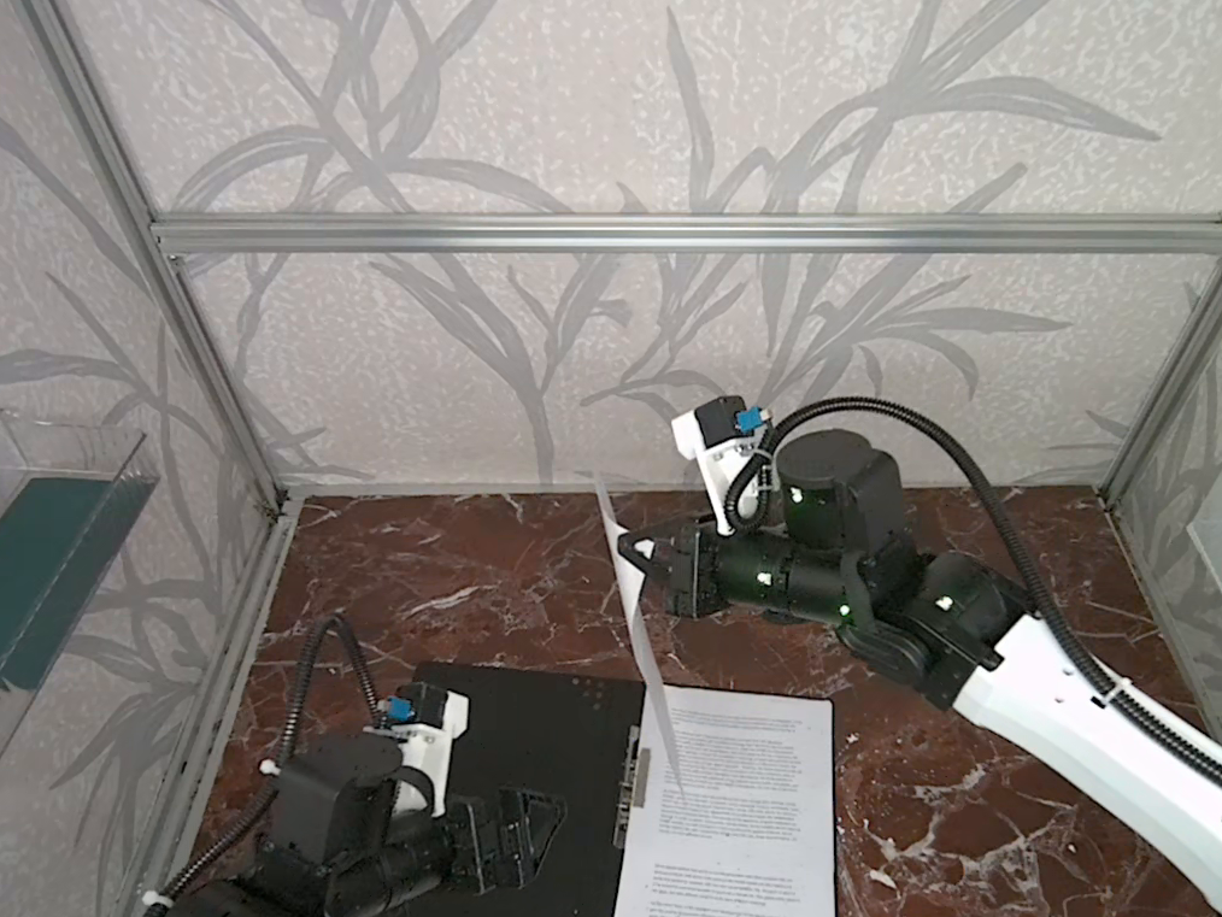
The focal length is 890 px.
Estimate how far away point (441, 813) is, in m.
0.624
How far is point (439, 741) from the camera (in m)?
0.642
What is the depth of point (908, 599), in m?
0.518
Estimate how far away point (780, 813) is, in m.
0.932
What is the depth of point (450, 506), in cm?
122.8
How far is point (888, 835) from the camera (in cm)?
92.4
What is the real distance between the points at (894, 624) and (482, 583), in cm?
72.0
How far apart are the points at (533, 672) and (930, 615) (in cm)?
63.7
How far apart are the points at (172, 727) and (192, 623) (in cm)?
12.7
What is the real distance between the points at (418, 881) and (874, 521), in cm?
38.0
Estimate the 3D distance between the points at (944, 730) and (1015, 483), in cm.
44.5
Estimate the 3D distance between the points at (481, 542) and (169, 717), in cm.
42.4
